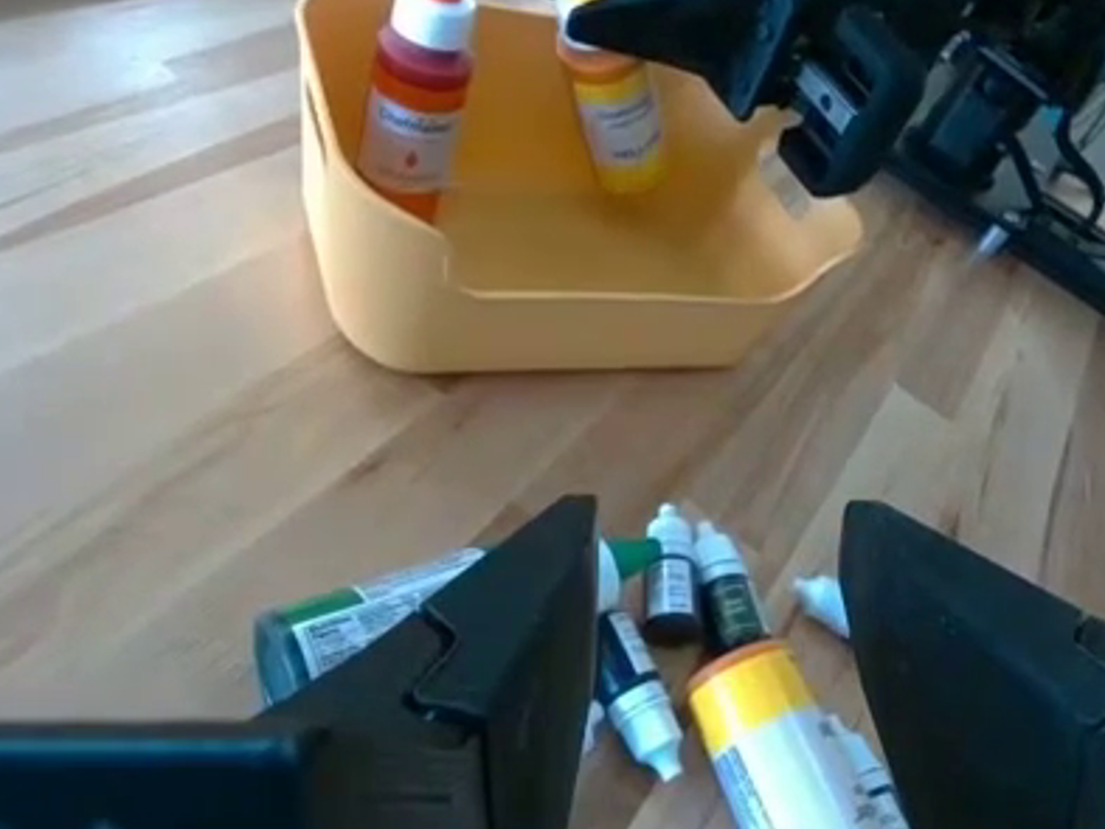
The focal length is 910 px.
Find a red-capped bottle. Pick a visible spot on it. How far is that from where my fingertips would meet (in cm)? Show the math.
Where the fingertips would meet: pixel (737, 546), depth ≈ 11.0 cm
Red-capped bottle: pixel (417, 80), depth ≈ 32.3 cm
Ahead = object depth - fingertip depth = 32.3 - 11.0 = 21.3 cm
Right of the fingertips ≈ -9.4 cm
Down from the fingertips ≈ -12.8 cm
Total distance = √(ahead² + right² + down²) = √(21.3² + (-9.4)² + (-12.8)²) = 26.6 cm
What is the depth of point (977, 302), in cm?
53.4
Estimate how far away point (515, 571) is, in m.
0.082
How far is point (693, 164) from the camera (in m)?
0.445
